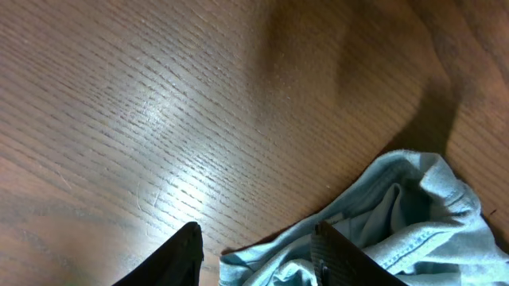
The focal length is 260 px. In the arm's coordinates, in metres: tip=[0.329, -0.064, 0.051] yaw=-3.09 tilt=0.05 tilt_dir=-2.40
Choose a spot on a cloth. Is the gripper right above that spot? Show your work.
Cloth: pixel (406, 213)
Where the gripper would land: (251, 158)
Gap right in the image: about 0.089 m
Gap up in the image: about -0.026 m
Image right, in the arm's axes = (cos(yaw), sin(yaw)) = (cos(-3.09), sin(-3.09)) = (-0.999, -0.052)
Image up, in the arm's axes = (-sin(yaw), cos(yaw)) = (0.052, -0.999)
Move = gap right * image right + gap up * image up = 0.089 * (-0.999, -0.052) + (-0.026) * (0.052, -0.999) = (-0.090, 0.021) m
Goal = tip + move = (0.329, -0.064) + (-0.090, 0.021) = (0.239, -0.043) m
Distance to move = sqrt((-0.090)^2 + 0.021^2) = 0.092 m
Lined up (within 0.02 m)? 0.092 >= 0.02, so no
